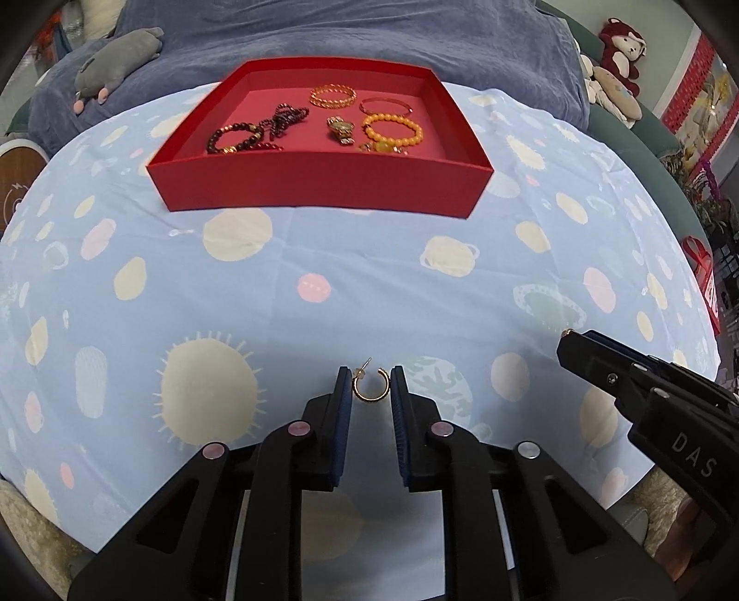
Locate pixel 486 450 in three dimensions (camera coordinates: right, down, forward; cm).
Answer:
(3.2, 4.2, 6.6)

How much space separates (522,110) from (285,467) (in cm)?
56.6

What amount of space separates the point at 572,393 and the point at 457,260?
0.123 metres

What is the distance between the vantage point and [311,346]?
0.482 feet

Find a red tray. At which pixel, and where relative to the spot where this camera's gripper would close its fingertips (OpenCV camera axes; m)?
(319, 189), offset (-0.033, -0.108, 0.046)

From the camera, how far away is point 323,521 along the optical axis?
0.347 ft

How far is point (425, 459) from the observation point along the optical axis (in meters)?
0.069

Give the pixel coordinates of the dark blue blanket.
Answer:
[369,33]

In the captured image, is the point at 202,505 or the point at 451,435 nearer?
the point at 202,505

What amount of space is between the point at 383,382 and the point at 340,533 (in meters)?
0.084

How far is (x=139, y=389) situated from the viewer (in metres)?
0.119

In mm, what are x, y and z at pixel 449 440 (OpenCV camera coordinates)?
(22, 39, 71)

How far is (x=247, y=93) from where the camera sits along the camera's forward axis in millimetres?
274

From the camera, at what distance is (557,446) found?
0.433ft

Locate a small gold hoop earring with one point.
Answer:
[368,387]

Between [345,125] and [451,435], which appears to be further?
[345,125]

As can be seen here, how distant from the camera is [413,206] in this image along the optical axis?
193mm

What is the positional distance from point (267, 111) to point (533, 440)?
1.252ft

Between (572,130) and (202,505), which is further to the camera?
(572,130)

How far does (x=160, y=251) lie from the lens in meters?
0.160

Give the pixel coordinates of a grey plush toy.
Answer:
(118, 60)
